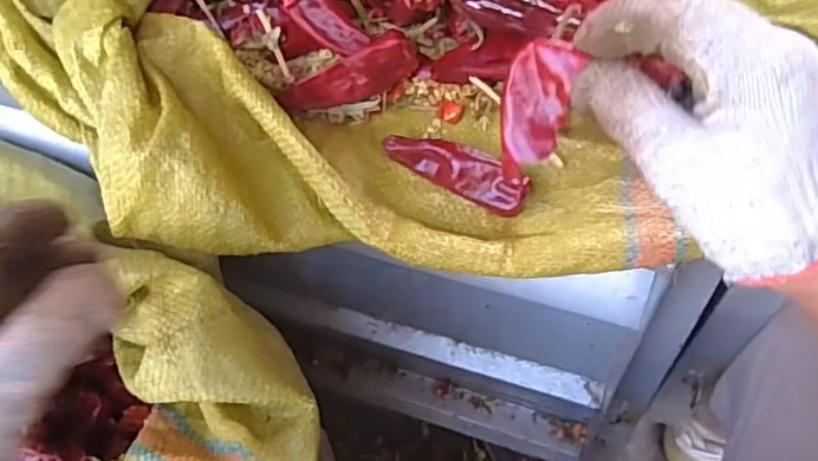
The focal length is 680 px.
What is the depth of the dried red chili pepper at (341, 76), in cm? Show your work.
Opposite edges: (289, 109), (413, 43)
Physical span ≈ 8.6 cm
Span in pixels = √((413 − 289)² + (109 − 43)²) = 140 px
Depth = focal length × physical span / span in pixels = 680 × 8.6 / 140 = 41.8 cm
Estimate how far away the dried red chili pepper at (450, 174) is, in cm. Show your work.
Opposite edges: (383, 139), (523, 207)
Physical span ≈ 8.7 cm
Span in pixels = √((523 − 383)² + (207 − 139)²) = 156 px
Depth = focal length × physical span / span in pixels = 680 × 8.7 / 156 = 37.9 cm
